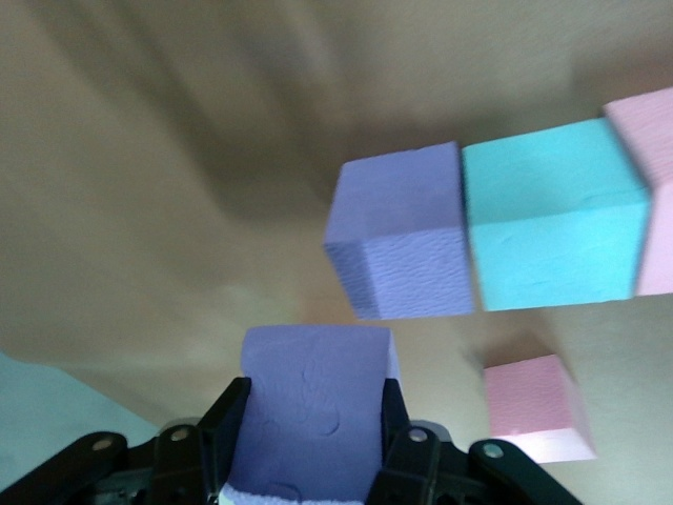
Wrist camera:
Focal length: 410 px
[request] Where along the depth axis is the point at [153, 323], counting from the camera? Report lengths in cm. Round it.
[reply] Around 37cm.
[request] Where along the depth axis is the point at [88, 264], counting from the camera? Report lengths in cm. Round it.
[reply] Around 32cm.
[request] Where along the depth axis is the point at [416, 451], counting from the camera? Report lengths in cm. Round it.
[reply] Around 11cm.
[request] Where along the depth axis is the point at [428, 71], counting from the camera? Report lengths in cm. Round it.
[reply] Around 18cm.
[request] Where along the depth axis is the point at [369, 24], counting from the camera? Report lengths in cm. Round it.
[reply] Around 17cm.
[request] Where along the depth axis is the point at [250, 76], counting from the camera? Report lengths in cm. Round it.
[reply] Around 19cm.
